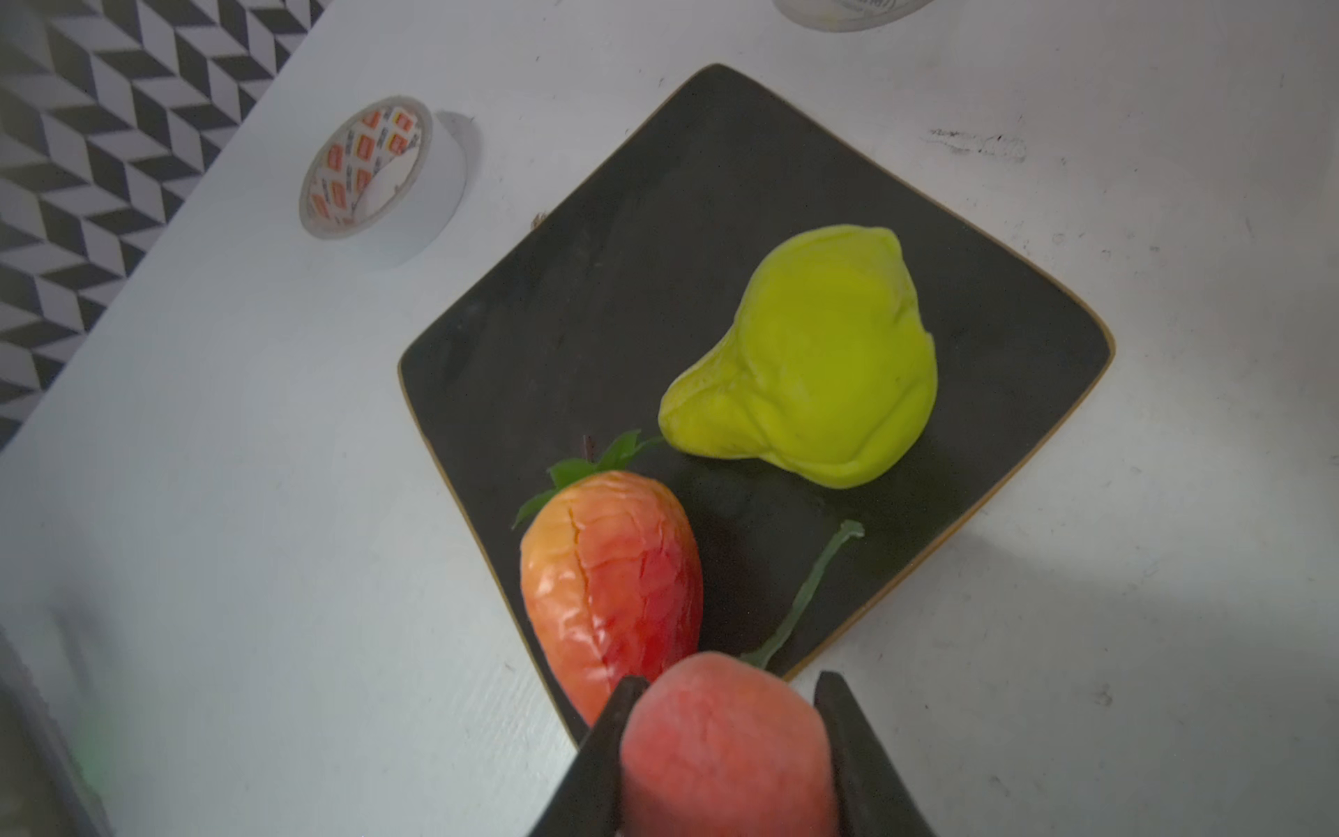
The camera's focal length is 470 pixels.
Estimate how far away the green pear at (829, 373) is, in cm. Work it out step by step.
Actual size ~ 5.7 cm
Edge pixels: (739, 307), (917, 438)
Size in pixels = sqrt((917 - 739)**2 + (438 - 307)**2) = 221 px
Depth = focal length * actual size / size in pixels = 470 * 5.7 / 221 = 12.1 cm
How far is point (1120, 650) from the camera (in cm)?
13.0
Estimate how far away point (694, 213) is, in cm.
20.5
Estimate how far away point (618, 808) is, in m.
0.066
